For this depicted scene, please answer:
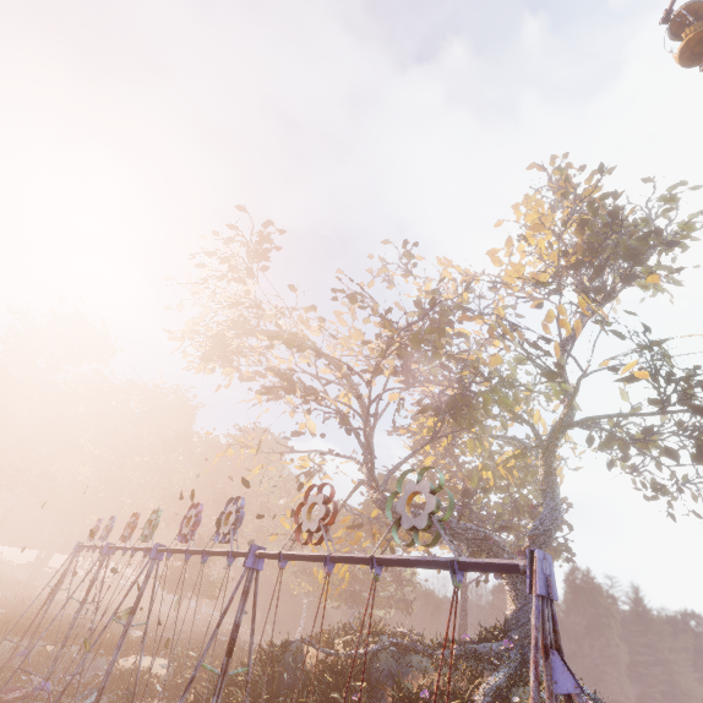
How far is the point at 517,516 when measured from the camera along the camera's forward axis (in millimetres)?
40003

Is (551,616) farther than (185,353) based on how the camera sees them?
No

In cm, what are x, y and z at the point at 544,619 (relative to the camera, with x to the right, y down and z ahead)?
(191, 264, 388)

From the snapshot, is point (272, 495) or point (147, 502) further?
point (147, 502)

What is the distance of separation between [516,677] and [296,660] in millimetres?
8608

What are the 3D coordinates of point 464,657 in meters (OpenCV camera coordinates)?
(4.78, 12.86, 16.56)

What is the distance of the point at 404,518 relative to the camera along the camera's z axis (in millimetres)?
5762

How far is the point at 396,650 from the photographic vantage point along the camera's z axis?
16.2 m

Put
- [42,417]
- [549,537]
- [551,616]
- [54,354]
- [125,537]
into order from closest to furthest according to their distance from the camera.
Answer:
[551,616], [125,537], [549,537], [42,417], [54,354]

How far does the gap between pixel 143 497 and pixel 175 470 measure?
6.73 metres

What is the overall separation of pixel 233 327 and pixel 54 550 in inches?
2486

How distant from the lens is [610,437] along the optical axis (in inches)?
1067

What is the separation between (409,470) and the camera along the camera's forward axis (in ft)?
20.4

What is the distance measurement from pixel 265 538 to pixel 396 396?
38.5 meters

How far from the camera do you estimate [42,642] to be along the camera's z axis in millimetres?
24248

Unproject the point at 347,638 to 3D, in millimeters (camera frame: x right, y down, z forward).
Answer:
(-202, 14062, 19301)

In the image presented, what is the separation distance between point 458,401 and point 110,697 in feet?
73.2

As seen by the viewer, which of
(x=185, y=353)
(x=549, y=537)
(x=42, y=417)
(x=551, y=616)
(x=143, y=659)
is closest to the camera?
(x=551, y=616)

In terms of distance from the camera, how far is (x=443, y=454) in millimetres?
48388

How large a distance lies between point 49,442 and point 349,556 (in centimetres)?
7162

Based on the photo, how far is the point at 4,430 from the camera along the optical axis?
56.7 meters

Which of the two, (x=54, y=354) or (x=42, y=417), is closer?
(x=42, y=417)

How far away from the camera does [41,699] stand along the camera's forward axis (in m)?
17.3
